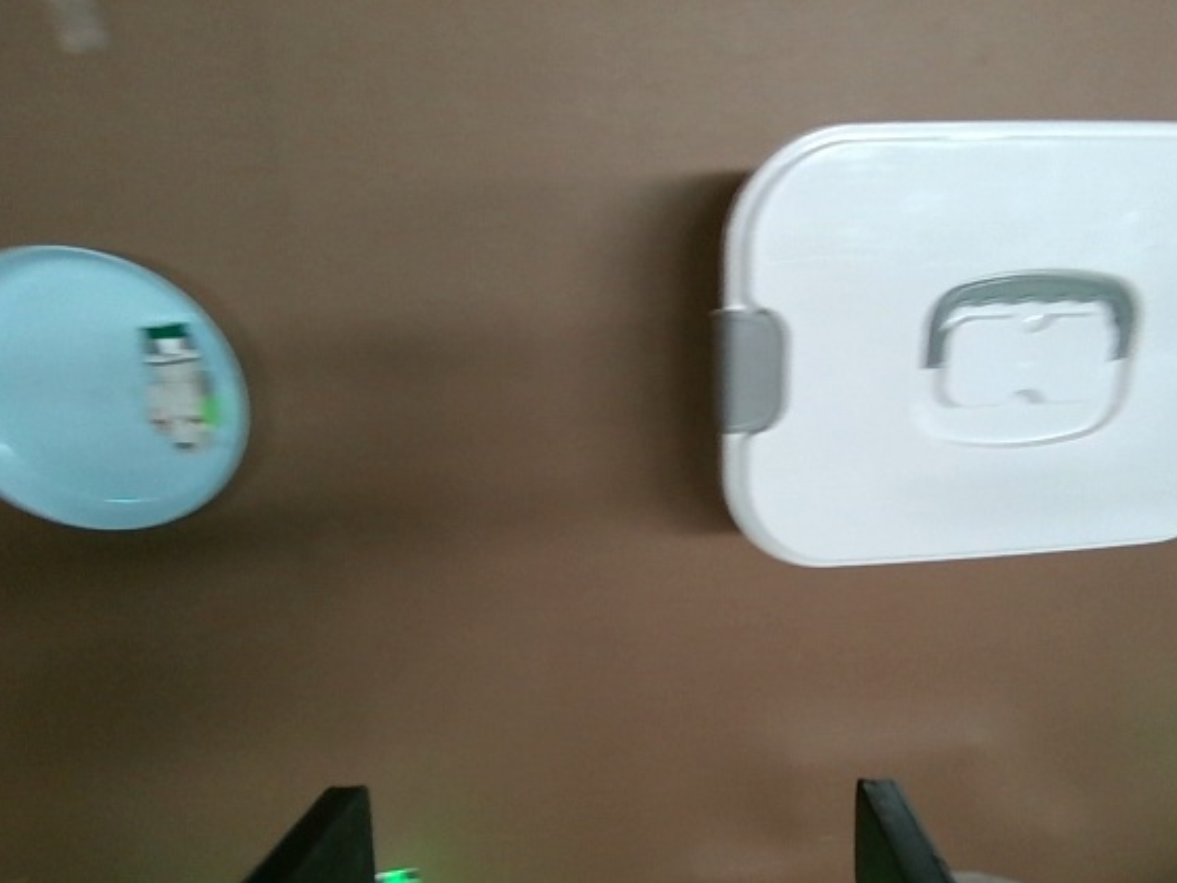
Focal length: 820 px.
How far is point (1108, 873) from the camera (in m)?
0.818
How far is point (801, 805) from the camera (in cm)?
73.7
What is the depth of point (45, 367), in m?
0.525
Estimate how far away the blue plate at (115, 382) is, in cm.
54.8
